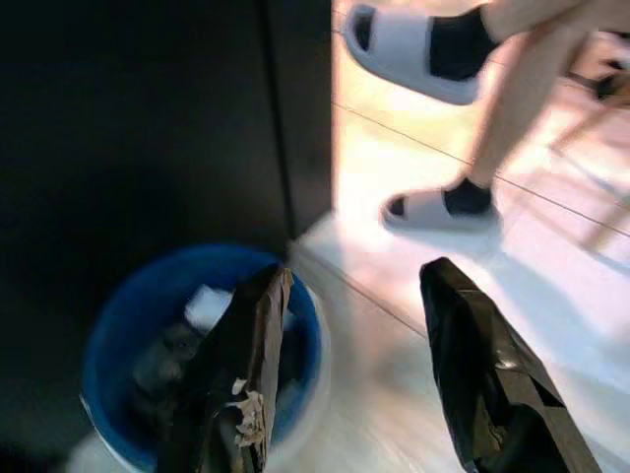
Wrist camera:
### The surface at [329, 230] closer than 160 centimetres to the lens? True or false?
true

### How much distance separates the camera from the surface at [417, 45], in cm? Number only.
67.2

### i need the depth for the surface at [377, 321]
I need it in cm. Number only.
81.7

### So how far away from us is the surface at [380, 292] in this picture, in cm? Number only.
85.9

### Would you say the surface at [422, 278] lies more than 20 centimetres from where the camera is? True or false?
false

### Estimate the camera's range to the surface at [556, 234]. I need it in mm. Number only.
967

